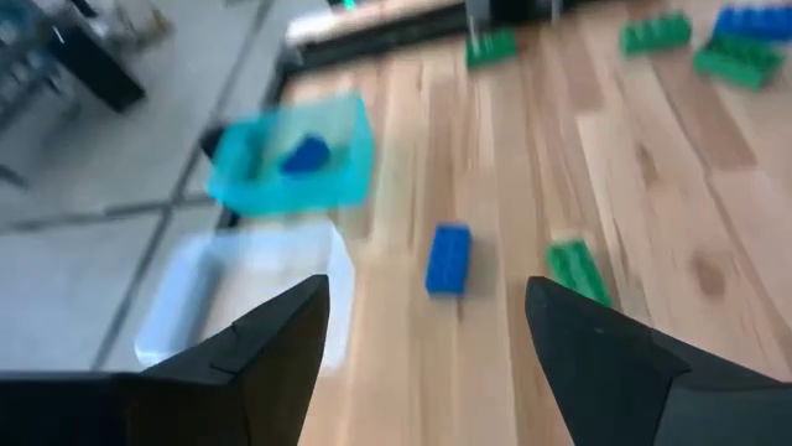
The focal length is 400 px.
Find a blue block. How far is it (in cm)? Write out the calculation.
Pixel: (449, 255)
Edges: (429, 256), (467, 261)
Size in the image = sqrt((467 - 429)^2 + (261 - 256)^2) = 38 px
Physical size ≈ 3.4 cm
Distance from the camera = focal length * physical size / size in the image = 400 * 3.4 / 38 = 35.8 cm
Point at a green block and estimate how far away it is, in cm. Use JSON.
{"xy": [661, 32], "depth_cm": 42.9}
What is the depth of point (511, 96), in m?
0.472
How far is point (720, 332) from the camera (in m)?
0.278
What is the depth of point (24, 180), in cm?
264.2
